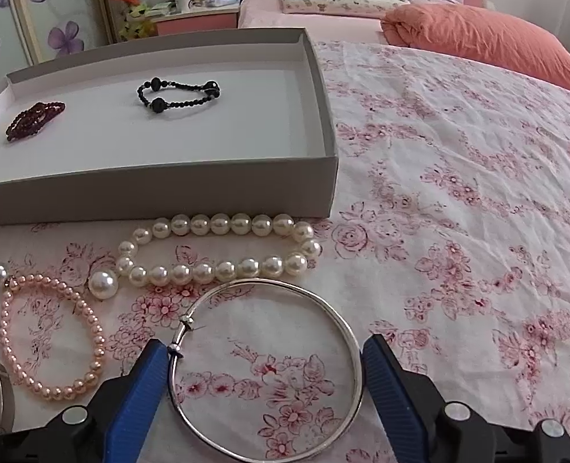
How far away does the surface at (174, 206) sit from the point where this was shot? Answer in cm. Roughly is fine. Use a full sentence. The range from the camera to the surface at (174, 206) is 16 cm.
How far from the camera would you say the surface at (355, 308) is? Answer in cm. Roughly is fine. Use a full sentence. In this image, the depth of the surface at (355, 308) is roughly 13 cm.
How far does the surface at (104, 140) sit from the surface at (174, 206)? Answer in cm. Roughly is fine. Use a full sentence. The straight-line distance between the surface at (174, 206) and the surface at (104, 140) is 11 cm.
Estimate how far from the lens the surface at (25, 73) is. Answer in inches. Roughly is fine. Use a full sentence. The surface at (25, 73) has a depth from the camera of 11 in.
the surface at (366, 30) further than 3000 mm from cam No
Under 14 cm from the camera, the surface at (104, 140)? No
